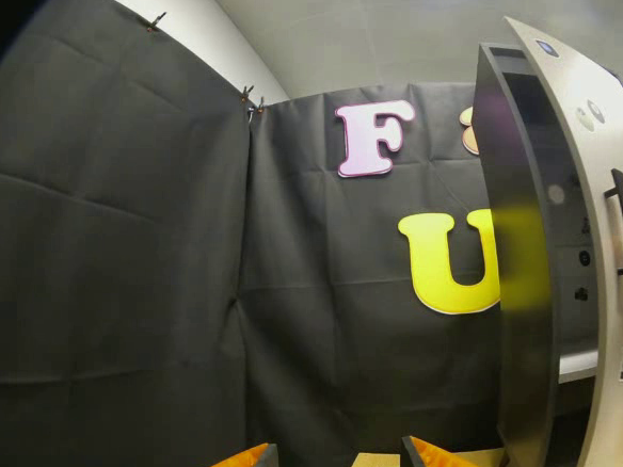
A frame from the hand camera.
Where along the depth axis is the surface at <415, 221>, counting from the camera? About 93.3 cm.
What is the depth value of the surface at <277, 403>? About 90.8 cm.
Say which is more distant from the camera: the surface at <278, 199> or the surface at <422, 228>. The surface at <278, 199>.
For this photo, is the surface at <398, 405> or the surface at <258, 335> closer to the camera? The surface at <398, 405>.
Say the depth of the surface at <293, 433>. About 86.5 cm.
